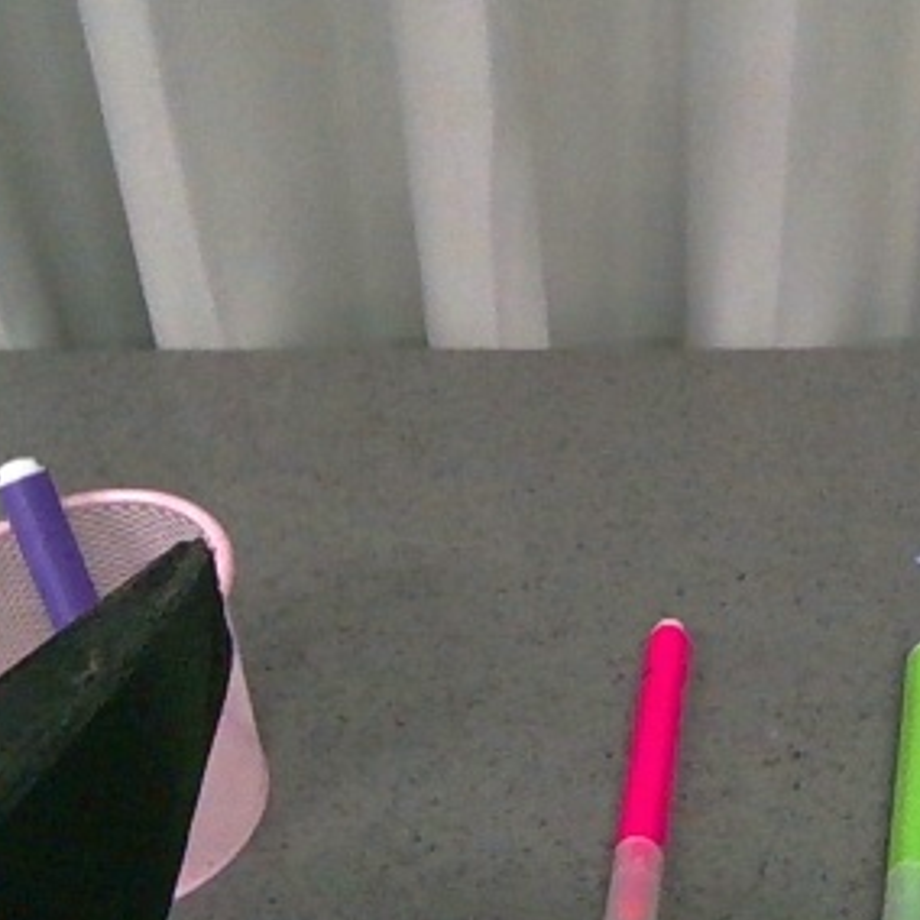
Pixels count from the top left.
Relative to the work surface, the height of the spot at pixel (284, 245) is 1.9 inches.
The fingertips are 11.2 inches off the work surface.
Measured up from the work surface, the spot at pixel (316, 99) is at 4.8 inches.
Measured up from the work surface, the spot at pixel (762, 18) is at 6.8 inches.
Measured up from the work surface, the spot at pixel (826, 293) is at 0.6 inches.
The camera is 14.0 inches above the work surface.
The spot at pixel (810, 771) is 0.0 inches above the work surface.
